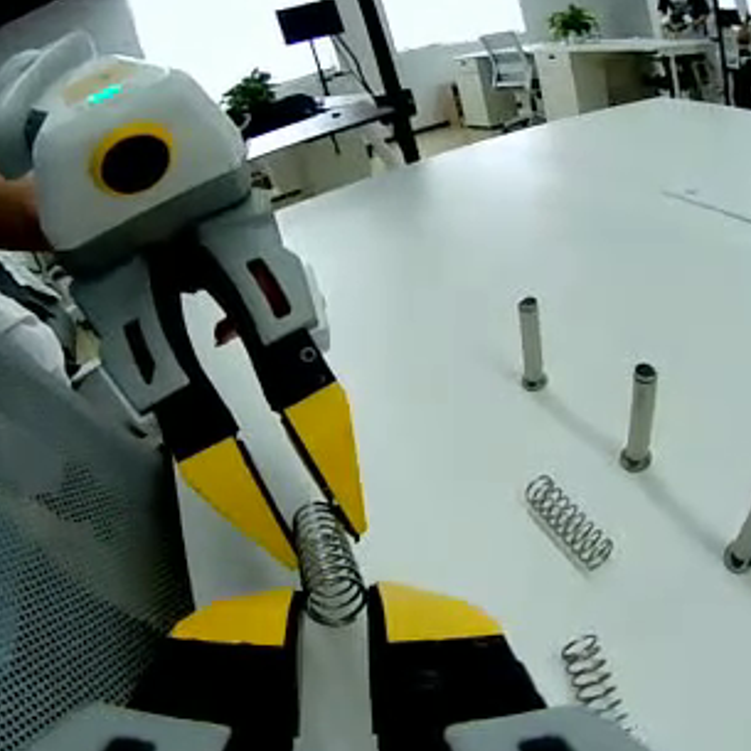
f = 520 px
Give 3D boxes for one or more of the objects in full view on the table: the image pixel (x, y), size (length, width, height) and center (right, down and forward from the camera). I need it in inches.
- metal pin: [636, 454]; [0.5, 0.3, 2.2]; [5.0, 1.0, 8.9] in

